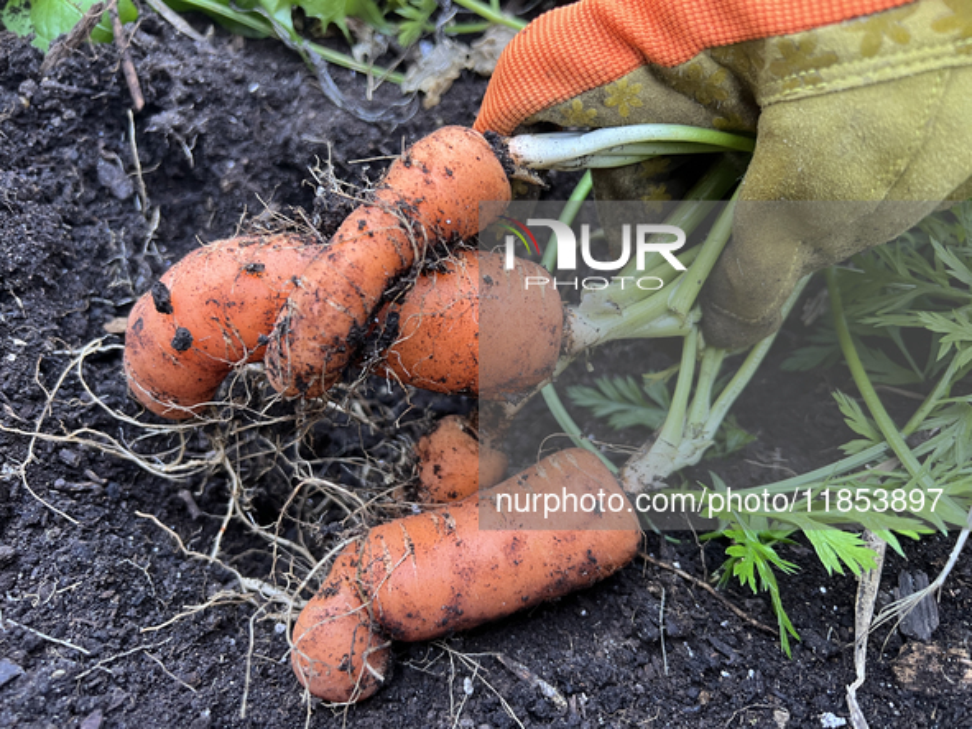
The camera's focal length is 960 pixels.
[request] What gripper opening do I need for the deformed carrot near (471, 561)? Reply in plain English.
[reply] The true width of the deformed carrot near (471, 561) is 1.4 inches.
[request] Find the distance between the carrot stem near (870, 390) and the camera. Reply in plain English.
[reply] In this image, the depth of the carrot stem near (870, 390) is roughly 12.0 inches.
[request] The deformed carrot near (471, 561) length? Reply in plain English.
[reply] Judging from the image, the deformed carrot near (471, 561) is about 4.1 inches long.
